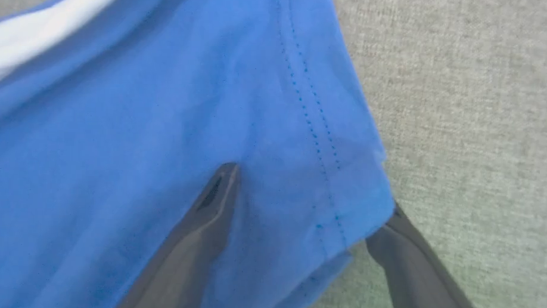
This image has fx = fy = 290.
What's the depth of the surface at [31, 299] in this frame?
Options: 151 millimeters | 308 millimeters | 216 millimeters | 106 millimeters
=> 106 millimeters
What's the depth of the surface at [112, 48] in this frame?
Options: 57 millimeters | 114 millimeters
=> 114 millimeters
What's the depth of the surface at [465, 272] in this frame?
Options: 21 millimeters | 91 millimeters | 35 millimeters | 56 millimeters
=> 91 millimeters
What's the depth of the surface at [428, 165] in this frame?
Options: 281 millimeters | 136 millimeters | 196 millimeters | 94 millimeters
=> 94 millimeters
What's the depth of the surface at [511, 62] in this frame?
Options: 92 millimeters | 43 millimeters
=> 92 millimeters
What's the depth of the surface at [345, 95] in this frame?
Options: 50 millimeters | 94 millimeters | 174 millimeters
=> 94 millimeters
